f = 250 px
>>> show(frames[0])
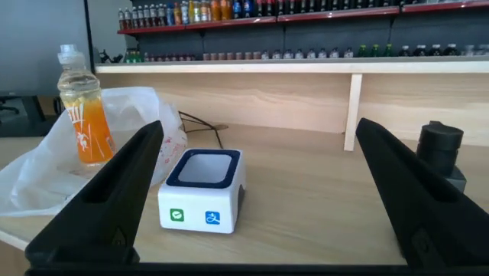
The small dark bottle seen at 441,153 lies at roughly 22cm from the camera.
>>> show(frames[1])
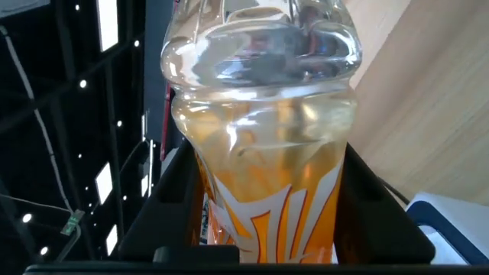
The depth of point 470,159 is 23cm.
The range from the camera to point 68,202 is 322cm.
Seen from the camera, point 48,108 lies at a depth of 267cm.
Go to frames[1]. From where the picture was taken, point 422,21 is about 35cm away.
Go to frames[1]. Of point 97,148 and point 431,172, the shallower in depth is point 431,172.
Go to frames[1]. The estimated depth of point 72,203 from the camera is 330cm.
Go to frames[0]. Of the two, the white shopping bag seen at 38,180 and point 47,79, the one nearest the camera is the white shopping bag seen at 38,180.
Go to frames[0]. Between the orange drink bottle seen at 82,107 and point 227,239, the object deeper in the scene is the orange drink bottle seen at 82,107.
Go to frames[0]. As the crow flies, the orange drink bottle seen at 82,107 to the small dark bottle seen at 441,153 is 55cm.
